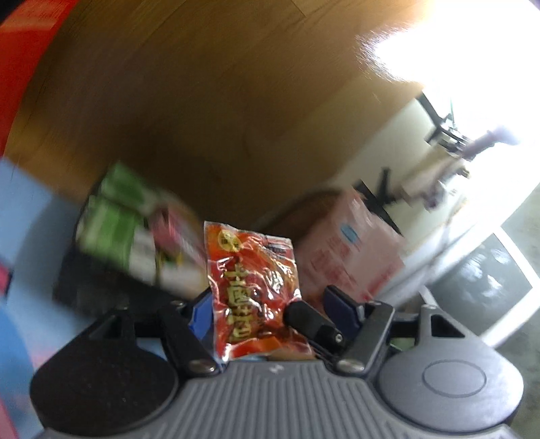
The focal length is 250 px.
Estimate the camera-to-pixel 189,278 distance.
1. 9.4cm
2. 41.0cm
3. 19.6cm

3

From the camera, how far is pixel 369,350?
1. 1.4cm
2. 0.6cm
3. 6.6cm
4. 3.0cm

3

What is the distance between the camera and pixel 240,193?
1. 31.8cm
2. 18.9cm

1

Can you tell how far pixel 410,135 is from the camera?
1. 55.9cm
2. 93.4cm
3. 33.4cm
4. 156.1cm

3

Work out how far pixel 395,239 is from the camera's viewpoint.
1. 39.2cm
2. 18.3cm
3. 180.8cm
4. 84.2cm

1

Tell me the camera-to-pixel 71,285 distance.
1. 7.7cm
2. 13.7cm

2

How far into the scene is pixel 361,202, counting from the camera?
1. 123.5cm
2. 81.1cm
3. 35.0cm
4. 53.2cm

3

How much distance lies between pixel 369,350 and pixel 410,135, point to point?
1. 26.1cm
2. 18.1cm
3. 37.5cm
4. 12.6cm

3

